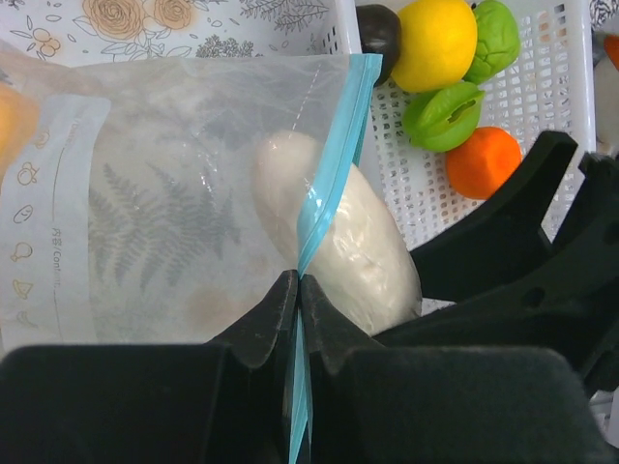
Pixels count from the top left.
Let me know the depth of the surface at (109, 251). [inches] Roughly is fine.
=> Close to 11 inches.
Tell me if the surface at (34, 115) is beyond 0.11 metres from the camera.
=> yes
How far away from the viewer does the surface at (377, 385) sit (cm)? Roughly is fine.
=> It's 3 centimetres away.
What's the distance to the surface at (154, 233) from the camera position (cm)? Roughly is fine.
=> The depth is 30 centimetres.
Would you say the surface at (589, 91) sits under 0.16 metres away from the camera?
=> no
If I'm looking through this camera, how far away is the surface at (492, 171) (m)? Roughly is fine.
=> The depth is 0.37 metres.
